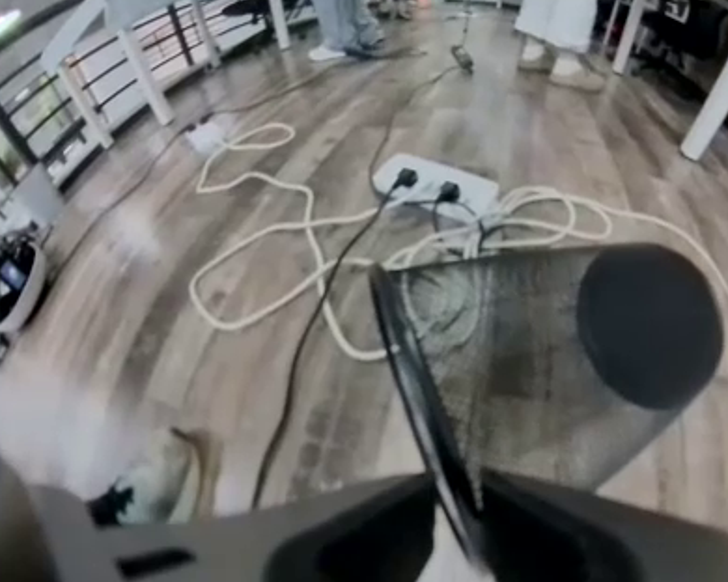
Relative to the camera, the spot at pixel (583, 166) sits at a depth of 51 cm.
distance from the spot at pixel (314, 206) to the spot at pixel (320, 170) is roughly 13 cm
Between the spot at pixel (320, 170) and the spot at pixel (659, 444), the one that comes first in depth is the spot at pixel (659, 444).
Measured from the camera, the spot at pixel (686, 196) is 41 cm away.
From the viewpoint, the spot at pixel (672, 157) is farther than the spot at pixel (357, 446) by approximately 21 cm.
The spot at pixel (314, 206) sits 56 cm from the camera.
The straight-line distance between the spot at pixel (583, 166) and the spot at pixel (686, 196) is 31 cm.
